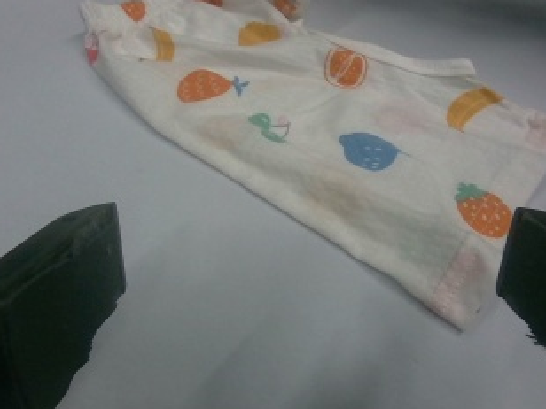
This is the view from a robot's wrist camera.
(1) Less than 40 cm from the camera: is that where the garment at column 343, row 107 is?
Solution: yes
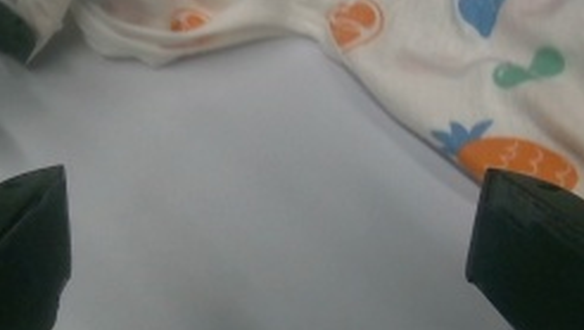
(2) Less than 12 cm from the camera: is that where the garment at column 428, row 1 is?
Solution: no
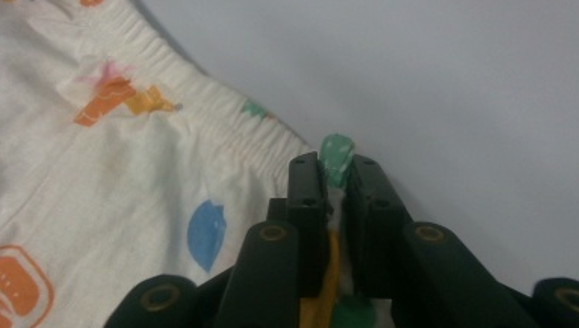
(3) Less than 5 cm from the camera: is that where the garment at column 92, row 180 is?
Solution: no
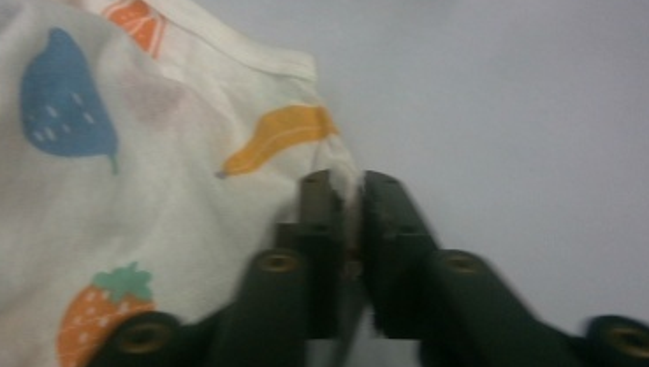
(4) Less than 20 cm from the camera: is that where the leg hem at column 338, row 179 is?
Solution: yes
